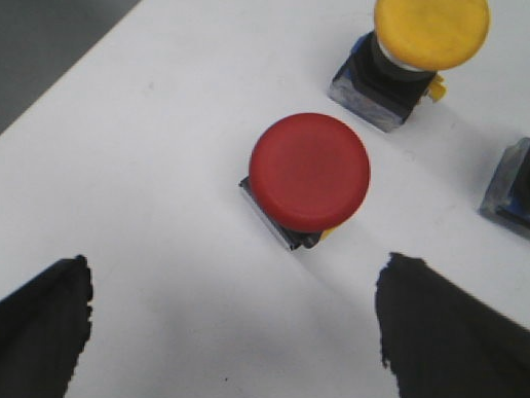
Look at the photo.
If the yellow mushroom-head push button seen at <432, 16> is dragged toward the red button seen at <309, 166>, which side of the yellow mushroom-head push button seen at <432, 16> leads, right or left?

Left

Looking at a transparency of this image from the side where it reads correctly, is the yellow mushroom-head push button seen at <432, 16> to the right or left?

Right

